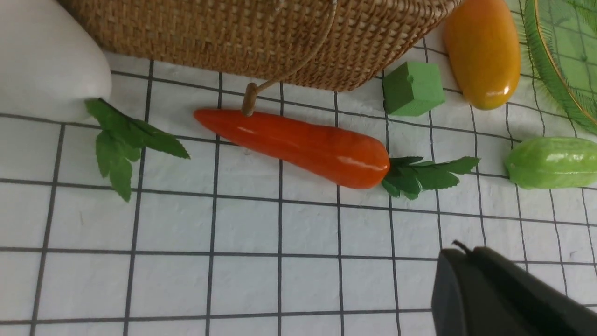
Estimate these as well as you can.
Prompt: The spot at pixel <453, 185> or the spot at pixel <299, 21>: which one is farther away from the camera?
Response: spot at pixel <453, 185>

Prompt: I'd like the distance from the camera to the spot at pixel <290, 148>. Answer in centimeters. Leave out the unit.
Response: 30.6

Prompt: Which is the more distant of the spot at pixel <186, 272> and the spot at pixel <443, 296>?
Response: spot at pixel <186, 272>

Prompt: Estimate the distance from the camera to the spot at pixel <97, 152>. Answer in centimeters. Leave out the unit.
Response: 26.2

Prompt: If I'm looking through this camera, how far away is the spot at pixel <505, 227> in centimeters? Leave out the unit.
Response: 41.1

